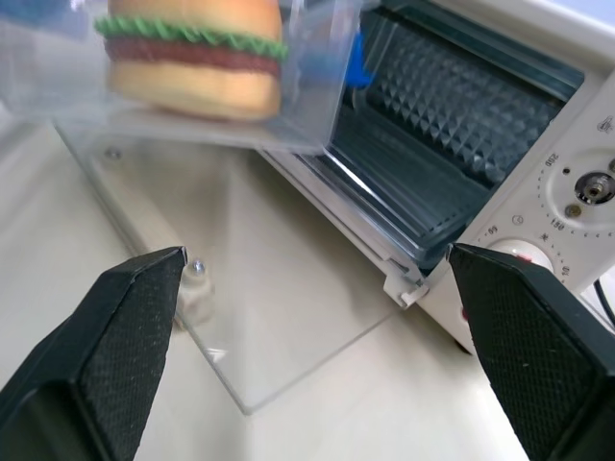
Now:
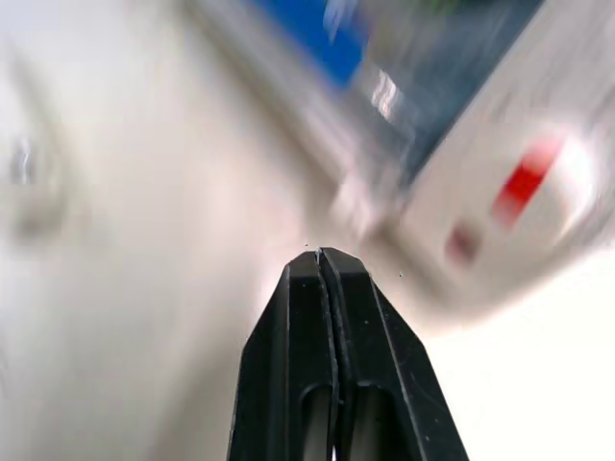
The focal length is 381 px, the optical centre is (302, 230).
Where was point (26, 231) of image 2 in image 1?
hidden
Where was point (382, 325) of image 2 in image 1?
on the gripper
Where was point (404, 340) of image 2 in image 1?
on the gripper
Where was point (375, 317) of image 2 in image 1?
on the gripper
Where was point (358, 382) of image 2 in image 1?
on the gripper
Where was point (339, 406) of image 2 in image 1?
on the gripper
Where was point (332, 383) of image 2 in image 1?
on the gripper
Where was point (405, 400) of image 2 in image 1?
on the gripper
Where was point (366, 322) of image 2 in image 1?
on the gripper
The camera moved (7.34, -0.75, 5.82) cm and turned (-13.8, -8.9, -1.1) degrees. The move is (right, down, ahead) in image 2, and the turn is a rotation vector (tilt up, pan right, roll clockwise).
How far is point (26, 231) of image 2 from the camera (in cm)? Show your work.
Match in image 1: hidden, so can't triangulate
Depth by eye: about 17.1 cm
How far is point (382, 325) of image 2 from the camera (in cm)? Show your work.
Match in image 1: it moves with the camera, so can't triangulate
Depth by eye: about 6.6 cm
